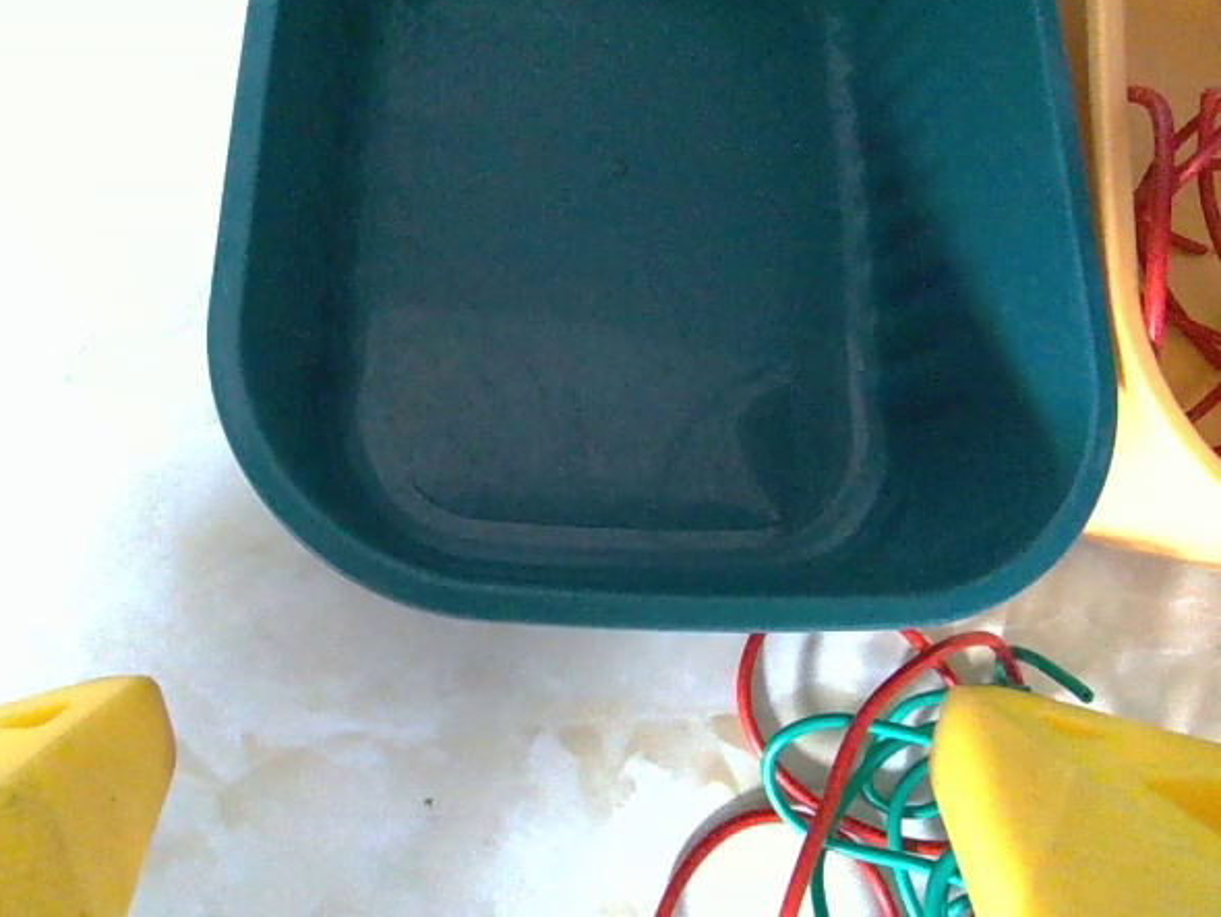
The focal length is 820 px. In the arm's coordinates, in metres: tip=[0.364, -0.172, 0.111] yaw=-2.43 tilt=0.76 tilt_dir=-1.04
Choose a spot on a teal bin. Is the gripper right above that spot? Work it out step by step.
Teal bin: at (657, 276)
Where the gripper would land: (480, 696)
Gap right in the image ≈ 0.043 m
Gap up in the image ≈ 0.105 m
Image right, in the arm's axes = (cos(yaw), sin(yaw)) = (cos(-2.43), sin(-2.43)) = (-0.757, -0.653)
Image up, in the arm's axes = (-sin(yaw), cos(yaw)) = (0.653, -0.757)
Move = gap right * image right + gap up * image up = 0.043 * (-0.757, -0.653) + 0.105 * (0.653, -0.757) = (0.036, -0.108) m
Goal = tip + move = (0.364, -0.172) + (0.036, -0.108) = (0.400, -0.280) m
Distance to move = sqrt(0.036^2 + (-0.108)^2) = 0.114 m
Lined up (within 0.02 m)? 0.114 >= 0.02, so no
